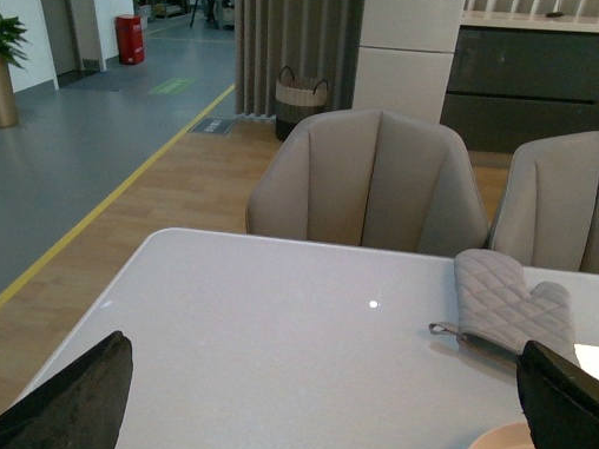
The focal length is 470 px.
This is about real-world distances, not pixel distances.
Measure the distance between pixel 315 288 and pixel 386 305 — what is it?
110 millimetres

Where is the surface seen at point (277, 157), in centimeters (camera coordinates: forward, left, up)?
(97.1, 4.5, 13.6)

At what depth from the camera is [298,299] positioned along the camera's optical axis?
69.8 cm

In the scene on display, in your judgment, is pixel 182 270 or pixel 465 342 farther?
pixel 182 270

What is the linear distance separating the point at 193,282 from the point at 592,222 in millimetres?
774

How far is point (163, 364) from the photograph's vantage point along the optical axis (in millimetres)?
562

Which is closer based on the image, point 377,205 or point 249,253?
point 249,253

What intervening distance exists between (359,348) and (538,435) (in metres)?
0.53

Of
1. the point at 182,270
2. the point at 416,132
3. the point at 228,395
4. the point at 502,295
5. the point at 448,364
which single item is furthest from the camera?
the point at 416,132

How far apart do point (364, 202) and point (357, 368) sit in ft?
1.65

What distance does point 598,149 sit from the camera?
0.92 m

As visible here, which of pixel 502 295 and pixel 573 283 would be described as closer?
pixel 502 295

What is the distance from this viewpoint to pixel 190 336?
24.11 inches

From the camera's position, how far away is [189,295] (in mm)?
694

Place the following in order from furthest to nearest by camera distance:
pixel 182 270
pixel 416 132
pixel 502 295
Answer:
pixel 416 132
pixel 182 270
pixel 502 295

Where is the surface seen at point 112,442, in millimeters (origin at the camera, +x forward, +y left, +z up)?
(88, 37, -43)

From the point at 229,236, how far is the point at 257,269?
0.12m

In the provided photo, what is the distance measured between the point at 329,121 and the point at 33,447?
3.077 ft

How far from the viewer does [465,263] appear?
74.1cm

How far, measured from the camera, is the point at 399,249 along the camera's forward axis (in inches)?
39.54

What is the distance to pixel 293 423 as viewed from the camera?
49.1 centimetres

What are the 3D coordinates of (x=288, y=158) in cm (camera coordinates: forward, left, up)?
(96.1, 2.3, 13.2)

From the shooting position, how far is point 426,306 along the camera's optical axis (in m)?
0.69
